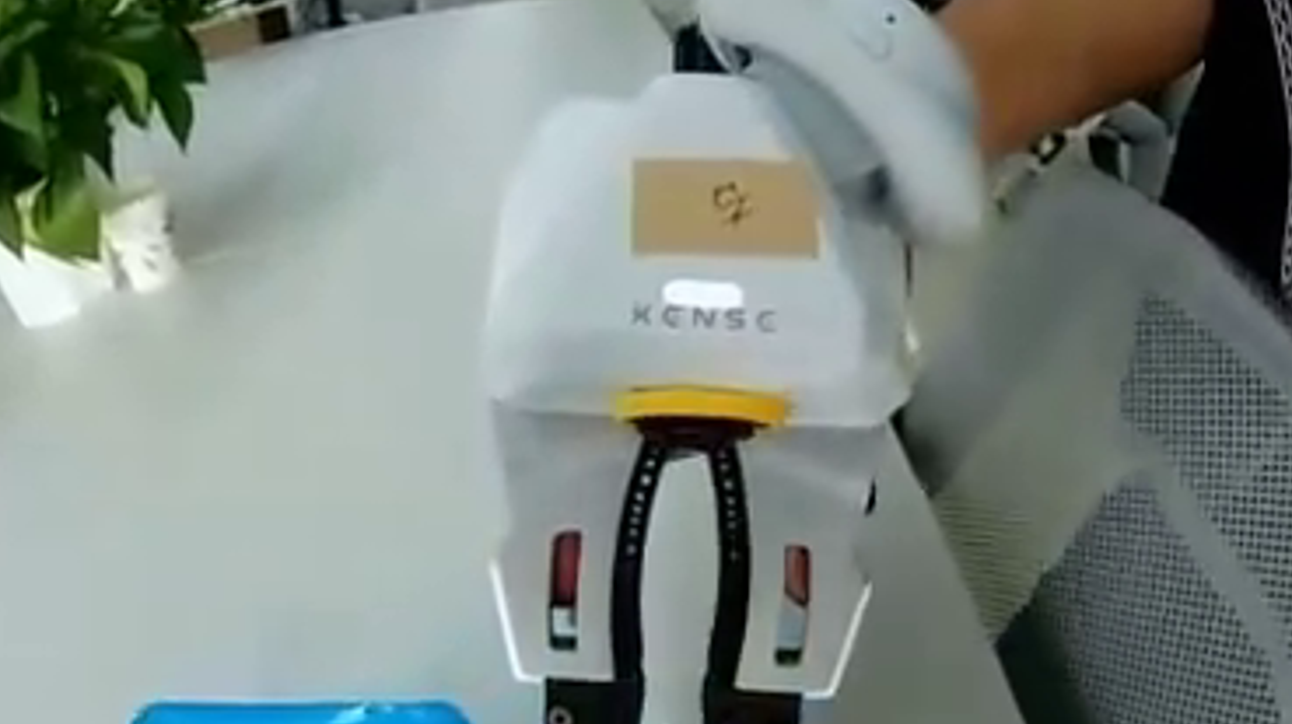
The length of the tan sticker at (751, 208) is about 0.026 m.
